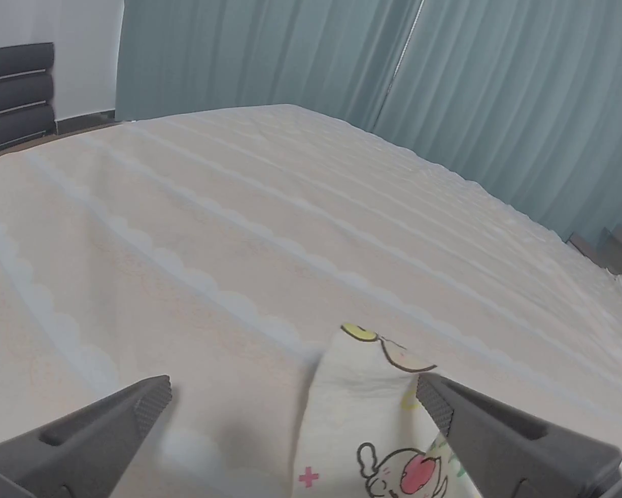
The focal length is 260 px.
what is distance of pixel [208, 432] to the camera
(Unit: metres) About 0.089 m.
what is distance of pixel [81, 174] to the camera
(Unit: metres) About 0.195 m.
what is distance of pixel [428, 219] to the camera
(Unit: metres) About 0.373 m.
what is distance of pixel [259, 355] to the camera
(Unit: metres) About 0.127 m.
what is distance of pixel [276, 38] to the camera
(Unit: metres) About 1.032 m.
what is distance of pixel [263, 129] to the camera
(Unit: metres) About 0.494 m.
